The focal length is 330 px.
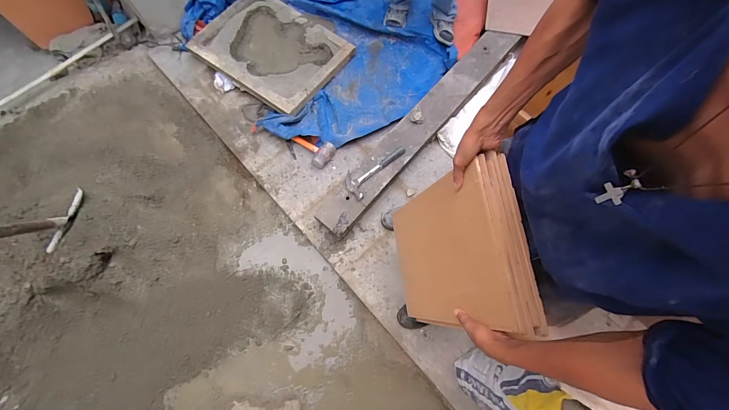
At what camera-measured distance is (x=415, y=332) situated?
4.098 feet

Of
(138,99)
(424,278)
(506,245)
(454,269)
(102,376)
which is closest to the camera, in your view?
(506,245)

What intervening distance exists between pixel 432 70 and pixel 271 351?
144.2 centimetres

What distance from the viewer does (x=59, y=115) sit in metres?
1.496

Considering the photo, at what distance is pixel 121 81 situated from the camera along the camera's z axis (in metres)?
1.601

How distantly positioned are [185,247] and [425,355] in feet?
3.366

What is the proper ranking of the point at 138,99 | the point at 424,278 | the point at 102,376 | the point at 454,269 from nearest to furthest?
the point at 454,269 < the point at 424,278 < the point at 102,376 < the point at 138,99

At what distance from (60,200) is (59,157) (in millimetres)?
343

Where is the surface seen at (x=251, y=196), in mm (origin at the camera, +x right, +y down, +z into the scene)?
(-500, -36, 1441)

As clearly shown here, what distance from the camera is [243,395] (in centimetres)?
119.9

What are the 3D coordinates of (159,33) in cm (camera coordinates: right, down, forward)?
(-101.2, -84.9, 161.3)

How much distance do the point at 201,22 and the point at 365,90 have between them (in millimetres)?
865

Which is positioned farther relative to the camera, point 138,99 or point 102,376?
point 138,99

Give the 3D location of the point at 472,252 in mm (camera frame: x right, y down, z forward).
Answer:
(208, 92, 631)

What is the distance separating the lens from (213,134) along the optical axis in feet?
4.979

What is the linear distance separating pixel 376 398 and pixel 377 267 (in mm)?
472

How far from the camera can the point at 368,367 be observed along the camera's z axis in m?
1.220

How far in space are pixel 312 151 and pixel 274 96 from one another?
311 mm

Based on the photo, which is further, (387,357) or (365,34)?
(365,34)

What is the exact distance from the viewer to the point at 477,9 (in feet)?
5.621

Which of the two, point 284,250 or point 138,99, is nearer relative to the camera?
point 284,250

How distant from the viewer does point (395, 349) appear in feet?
4.083

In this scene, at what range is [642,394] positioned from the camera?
1.020 feet
